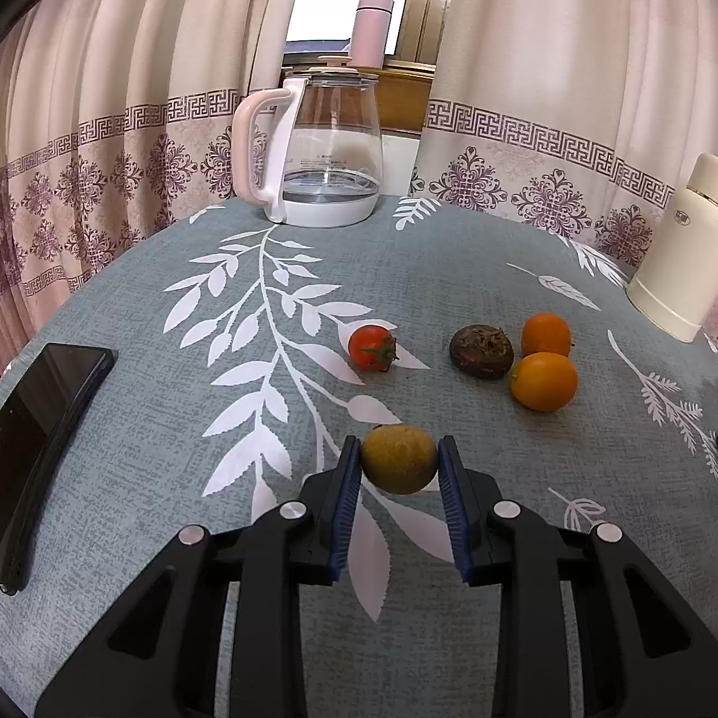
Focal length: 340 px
Q: Would a person carrying the small tomato @ (371, 345) over to the dark fruit @ (481, 350) have to move it toward the right or the left side of the photo?
1. left
2. right
A: 2
Q: Toward the cream thermos flask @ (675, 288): must the dark fruit @ (481, 350) shift left or right in the frame?
1. left
2. right
A: 2
Q: In the image, to move the cream thermos flask to the green-brown round fruit @ (399, 457), is the direction down or up?
1. down
2. up
A: 1
